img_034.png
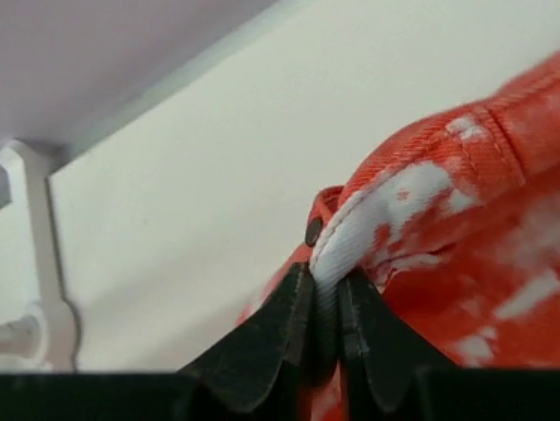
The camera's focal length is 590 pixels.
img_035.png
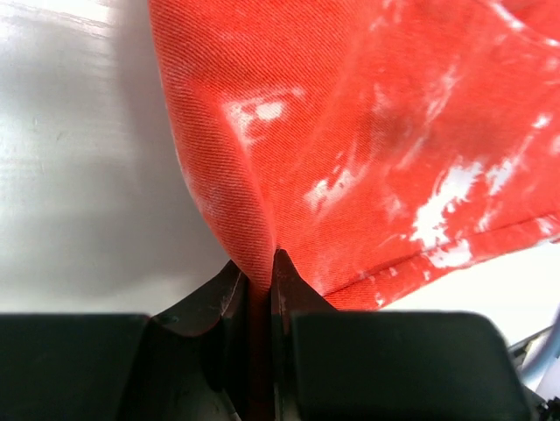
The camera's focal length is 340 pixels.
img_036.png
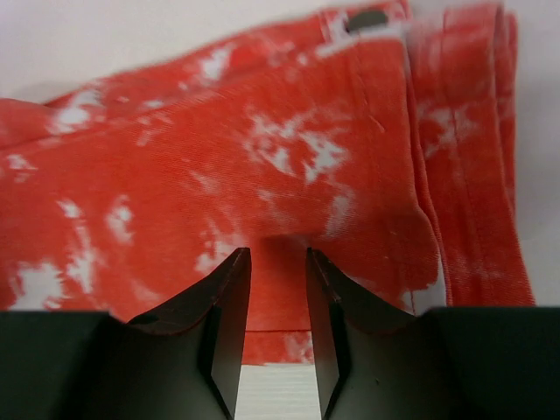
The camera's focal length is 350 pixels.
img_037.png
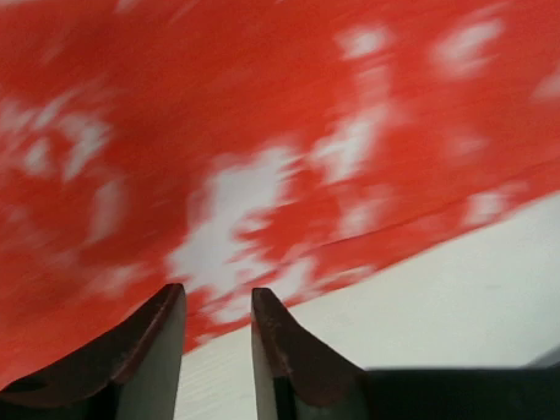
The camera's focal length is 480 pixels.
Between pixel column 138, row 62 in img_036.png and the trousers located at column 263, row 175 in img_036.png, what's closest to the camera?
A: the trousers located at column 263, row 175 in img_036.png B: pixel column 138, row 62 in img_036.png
A
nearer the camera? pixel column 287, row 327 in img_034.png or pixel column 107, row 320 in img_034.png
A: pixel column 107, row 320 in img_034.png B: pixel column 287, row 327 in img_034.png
B
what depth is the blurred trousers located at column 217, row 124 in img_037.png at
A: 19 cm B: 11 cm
A
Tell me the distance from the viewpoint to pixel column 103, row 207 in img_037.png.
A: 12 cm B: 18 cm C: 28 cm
B
